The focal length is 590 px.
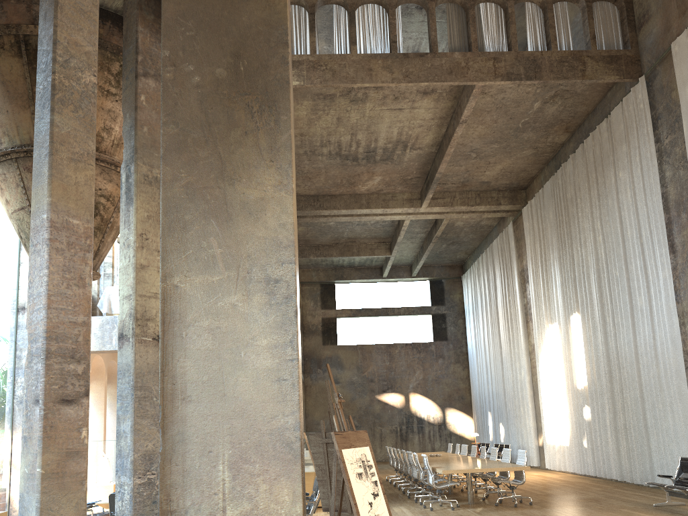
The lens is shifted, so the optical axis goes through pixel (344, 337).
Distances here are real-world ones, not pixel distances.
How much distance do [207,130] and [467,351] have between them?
25.0 metres

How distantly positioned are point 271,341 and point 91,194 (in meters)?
1.69

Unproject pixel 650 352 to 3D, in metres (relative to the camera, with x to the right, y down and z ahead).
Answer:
(6.50, 0.31, 12.54)

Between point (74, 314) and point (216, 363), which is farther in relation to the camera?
point (216, 363)

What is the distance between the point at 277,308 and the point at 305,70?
9.50 meters

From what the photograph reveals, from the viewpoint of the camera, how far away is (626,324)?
13.5 metres

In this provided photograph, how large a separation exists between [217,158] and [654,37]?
11595mm

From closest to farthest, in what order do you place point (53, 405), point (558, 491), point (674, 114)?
point (53, 405) → point (674, 114) → point (558, 491)

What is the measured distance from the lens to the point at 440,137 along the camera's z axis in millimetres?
16187

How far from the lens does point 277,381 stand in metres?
4.65

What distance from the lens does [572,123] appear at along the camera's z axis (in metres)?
15.7

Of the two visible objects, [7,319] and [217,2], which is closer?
[217,2]

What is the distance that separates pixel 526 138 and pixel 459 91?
11.3ft

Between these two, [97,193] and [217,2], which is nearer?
[217,2]

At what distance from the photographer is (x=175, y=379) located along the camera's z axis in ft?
15.2

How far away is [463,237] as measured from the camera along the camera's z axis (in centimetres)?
2491

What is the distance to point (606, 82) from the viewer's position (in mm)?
13907

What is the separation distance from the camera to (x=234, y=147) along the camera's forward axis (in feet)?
16.2

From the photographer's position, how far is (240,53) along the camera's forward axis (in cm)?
507

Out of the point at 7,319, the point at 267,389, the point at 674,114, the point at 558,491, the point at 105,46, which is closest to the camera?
the point at 267,389

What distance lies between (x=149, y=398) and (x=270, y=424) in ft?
5.86

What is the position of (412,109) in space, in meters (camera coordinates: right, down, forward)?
(1.71, -5.69, 14.69)

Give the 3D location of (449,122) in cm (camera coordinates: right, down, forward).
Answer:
(275, -559, 1533)
